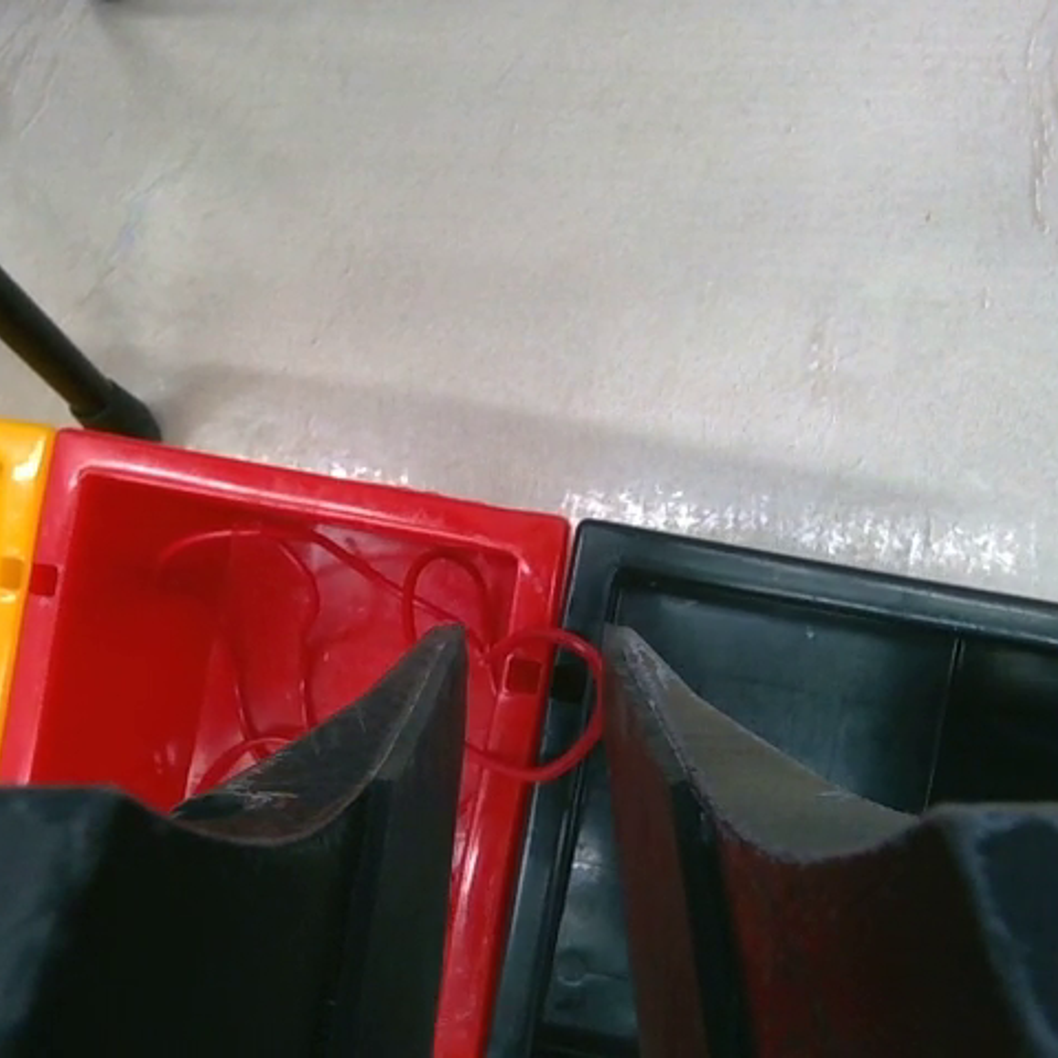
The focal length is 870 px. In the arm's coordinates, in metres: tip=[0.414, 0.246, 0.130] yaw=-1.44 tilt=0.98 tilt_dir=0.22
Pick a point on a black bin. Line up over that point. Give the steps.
Black bin: pixel (915, 693)
Going straight down, the gripper lands at: (552, 643)
Offset right in the picture ≈ 0.096 m
Offset up in the picture ≈ -0.015 m
Picture right, in the arm's axes = (cos(yaw), sin(yaw)) = (cos(-1.44), sin(-1.44)) = (0.130, -0.991)
Picture up, in the arm's axes = (-sin(yaw), cos(yaw)) = (0.991, 0.130)
Move = offset right × picture right + offset up × picture up = 0.096 × (0.130, -0.991) + (-0.015) × (0.991, 0.130) = (-0.002, -0.097) m
Goal = tip + move = (0.414, 0.246) + (-0.002, -0.097) = (0.412, 0.149) m
Length of the move = √((-0.002)² + (-0.097)²) = 0.097 m
Lined up before the move (within 0.02 m)? 0.097 ≥ 0.02, so no
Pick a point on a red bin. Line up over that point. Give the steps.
Red bin: pixel (217, 600)
Going straight down, the gripper lands at: (552, 643)
Offset right in the picture ≈ -0.113 m
Offset up in the picture ≈ 0.011 m
Picture right, in the arm's axes = (cos(yaw), sin(yaw)) = (cos(-1.44), sin(-1.44)) = (0.130, -0.991)
Picture up, in the arm's axes = (-sin(yaw), cos(yaw)) = (0.991, 0.130)
Move = offset right × picture right + offset up × picture up = -0.113 × (0.130, -0.991) + 0.011 × (0.991, 0.130) = (-0.004, 0.113) m
Goal = tip + move = (0.414, 0.246) + (-0.004, 0.113) = (0.410, 0.359) m
Length of the move = √((-0.004)² + 0.113²) = 0.113 m
Lined up before the move (within 0.02 m)? 0.113 ≥ 0.02, so no
